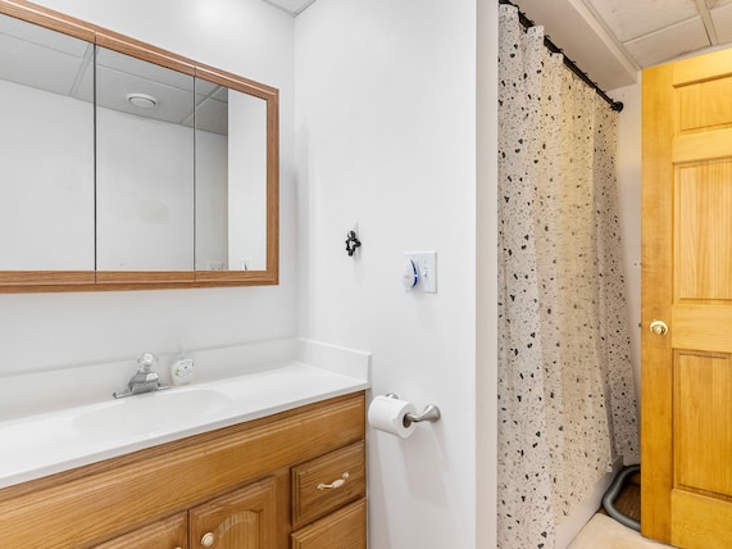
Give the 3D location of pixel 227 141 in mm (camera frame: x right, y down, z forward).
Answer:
(-561, -539, 1630)

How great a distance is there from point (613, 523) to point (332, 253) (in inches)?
76.9

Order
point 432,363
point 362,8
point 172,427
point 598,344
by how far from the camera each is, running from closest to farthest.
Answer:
point 172,427 → point 432,363 → point 362,8 → point 598,344

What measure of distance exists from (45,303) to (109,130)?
0.60 meters

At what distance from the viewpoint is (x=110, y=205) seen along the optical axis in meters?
1.36

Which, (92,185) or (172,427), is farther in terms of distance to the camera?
(92,185)

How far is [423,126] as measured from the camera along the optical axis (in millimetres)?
1325

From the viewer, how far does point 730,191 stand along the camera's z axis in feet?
5.45

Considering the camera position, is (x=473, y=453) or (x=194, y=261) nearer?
(x=473, y=453)

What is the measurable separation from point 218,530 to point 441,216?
1129mm

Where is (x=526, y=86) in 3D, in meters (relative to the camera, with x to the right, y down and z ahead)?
(0.62, -0.72, 1.53)

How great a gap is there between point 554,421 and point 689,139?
1373mm

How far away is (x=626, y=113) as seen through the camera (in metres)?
2.52

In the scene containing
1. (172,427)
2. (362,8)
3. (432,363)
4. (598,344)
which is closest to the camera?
(172,427)

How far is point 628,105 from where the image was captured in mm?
2504

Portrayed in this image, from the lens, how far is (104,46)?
1.34 m

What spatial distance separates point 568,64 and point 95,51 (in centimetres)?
201

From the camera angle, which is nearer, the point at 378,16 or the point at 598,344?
the point at 378,16

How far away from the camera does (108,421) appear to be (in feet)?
4.15

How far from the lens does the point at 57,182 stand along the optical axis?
126cm

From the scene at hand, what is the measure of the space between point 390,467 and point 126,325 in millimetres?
1065

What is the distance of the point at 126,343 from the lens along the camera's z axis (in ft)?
4.66

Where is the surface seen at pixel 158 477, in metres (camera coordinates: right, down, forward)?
(-0.53, 0.52, 1.03)
